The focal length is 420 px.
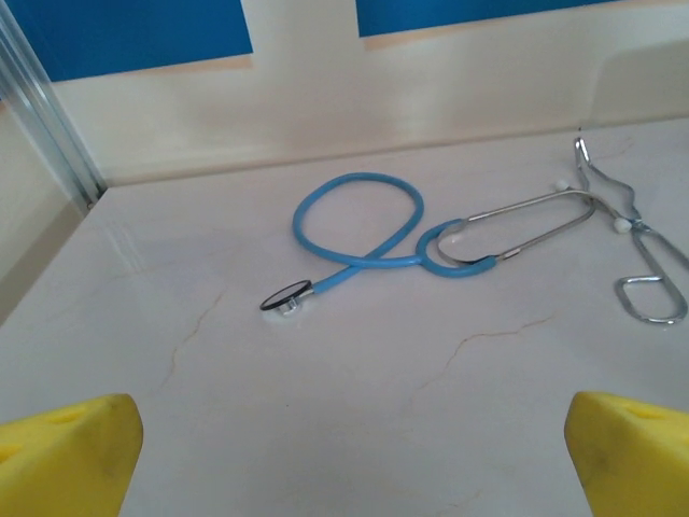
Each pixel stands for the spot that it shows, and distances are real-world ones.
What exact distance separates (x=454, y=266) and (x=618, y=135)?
297 mm

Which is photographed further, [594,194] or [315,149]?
[315,149]

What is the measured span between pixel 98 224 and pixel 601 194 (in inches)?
21.62

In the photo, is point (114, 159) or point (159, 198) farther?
point (114, 159)

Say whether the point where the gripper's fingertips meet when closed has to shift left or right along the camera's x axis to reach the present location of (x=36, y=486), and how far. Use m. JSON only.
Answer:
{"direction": "left", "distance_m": 0.050}

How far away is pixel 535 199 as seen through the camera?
0.410 metres

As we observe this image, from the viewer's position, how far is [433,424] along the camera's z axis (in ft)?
0.858

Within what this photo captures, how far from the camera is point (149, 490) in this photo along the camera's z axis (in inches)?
10.00

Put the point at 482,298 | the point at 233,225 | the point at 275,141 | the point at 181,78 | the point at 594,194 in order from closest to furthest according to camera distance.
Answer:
1. the point at 482,298
2. the point at 594,194
3. the point at 233,225
4. the point at 181,78
5. the point at 275,141

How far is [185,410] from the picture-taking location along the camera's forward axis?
292 mm

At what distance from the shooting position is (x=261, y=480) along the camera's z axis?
0.249 metres

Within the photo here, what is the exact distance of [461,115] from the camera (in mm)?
538

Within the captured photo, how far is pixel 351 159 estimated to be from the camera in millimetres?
529

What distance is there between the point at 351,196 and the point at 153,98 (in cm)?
28.3

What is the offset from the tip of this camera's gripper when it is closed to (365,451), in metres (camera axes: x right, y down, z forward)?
(0.011, 0.082, 0.161)

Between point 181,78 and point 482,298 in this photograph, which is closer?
point 482,298

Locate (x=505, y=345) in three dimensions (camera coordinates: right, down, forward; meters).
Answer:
(0.113, 0.061, 0.298)

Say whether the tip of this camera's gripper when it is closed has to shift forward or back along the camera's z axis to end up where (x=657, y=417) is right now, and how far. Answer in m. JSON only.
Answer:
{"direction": "back", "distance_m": 0.018}

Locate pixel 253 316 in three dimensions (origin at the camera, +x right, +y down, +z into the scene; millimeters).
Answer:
(-76, 48, 351)

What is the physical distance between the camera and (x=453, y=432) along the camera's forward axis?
25.6cm

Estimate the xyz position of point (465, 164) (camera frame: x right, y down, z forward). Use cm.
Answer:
(13.8, -10.8, 48.6)

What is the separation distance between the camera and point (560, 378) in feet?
0.896

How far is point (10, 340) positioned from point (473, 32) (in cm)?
55.9

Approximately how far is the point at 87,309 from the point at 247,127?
0.291 m

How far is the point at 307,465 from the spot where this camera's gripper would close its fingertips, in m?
0.185

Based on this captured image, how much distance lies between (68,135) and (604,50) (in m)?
0.668

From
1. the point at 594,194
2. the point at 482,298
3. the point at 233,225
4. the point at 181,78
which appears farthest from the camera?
the point at 181,78
